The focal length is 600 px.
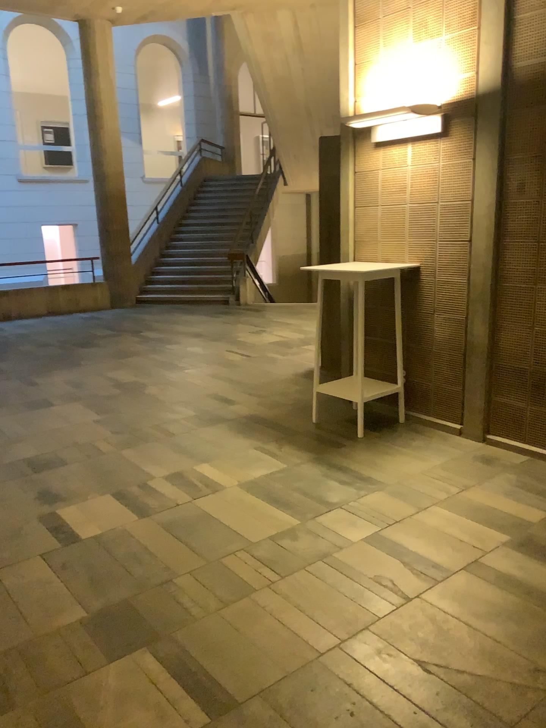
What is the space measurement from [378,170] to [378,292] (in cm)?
89

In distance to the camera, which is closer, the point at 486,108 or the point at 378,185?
the point at 486,108

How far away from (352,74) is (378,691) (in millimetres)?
4181

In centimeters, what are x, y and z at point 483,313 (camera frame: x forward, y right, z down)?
(391, 137, -28)

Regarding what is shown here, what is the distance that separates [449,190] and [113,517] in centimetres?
290

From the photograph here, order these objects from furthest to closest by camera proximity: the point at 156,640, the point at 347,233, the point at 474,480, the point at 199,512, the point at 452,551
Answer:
the point at 347,233 → the point at 474,480 → the point at 199,512 → the point at 452,551 → the point at 156,640

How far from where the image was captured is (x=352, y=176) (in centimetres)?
462

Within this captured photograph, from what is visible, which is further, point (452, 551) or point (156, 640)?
point (452, 551)

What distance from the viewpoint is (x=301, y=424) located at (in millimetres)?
4531

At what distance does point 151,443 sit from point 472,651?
263 centimetres

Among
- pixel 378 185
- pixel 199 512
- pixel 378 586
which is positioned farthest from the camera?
pixel 378 185

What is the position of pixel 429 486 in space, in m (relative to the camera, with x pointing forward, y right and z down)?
(3.42, 0.89, 0.74)

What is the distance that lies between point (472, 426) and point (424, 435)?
0.33 m

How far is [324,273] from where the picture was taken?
4.27 m

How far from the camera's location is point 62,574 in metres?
2.66

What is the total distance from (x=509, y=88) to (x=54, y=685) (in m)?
3.74

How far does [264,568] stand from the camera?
2664 millimetres

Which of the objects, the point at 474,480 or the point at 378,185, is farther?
the point at 378,185

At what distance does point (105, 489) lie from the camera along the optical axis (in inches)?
139

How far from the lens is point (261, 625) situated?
229cm

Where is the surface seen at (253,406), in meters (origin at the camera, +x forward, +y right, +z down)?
(4.93, -0.15, 0.41)

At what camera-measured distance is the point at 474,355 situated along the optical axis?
3.99 m

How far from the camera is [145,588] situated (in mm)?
2537
